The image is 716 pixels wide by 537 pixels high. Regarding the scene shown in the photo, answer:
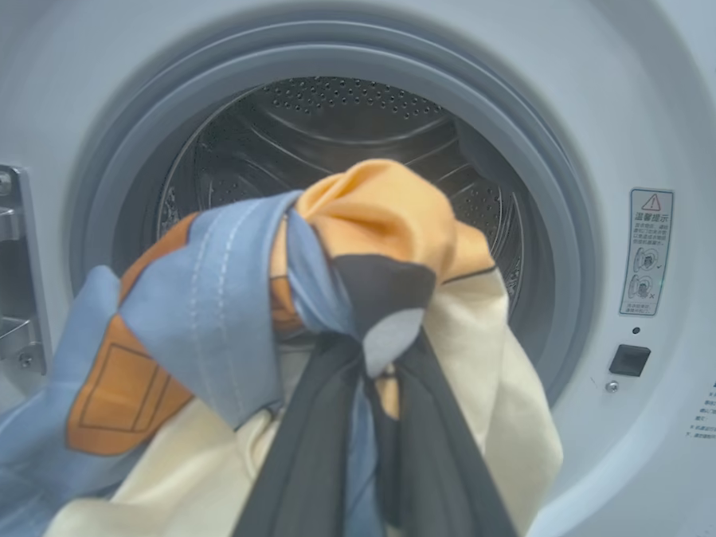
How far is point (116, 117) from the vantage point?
206 mm

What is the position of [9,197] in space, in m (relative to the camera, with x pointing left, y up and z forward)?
(0.192, 0.039, 0.219)

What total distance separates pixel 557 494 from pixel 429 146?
1.294ft

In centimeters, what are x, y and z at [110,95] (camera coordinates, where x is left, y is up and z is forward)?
(12.7, 8.9, 20.2)

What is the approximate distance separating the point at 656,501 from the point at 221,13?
0.42 metres

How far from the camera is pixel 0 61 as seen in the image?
0.627 ft

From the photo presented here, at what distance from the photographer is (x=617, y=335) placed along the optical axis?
0.24 metres

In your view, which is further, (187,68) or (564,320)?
(564,320)

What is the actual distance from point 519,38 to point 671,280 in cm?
17.1

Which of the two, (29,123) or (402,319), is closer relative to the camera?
(402,319)

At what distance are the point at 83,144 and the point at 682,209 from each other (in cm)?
33.5

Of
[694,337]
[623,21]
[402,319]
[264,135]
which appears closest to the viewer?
[402,319]

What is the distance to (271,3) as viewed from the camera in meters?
0.18

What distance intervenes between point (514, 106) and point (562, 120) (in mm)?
29

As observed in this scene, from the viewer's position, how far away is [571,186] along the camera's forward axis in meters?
0.21

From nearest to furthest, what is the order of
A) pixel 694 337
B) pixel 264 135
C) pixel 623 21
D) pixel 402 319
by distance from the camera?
pixel 402 319 < pixel 623 21 < pixel 694 337 < pixel 264 135

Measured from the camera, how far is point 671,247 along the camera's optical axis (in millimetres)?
221

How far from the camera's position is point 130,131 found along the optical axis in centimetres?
20.8

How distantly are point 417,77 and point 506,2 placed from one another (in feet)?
0.18

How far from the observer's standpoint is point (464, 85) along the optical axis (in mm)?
195

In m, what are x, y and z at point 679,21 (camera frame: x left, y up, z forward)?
(-0.151, 0.116, 0.165)

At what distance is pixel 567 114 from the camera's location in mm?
198

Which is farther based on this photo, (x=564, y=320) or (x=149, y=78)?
(x=564, y=320)
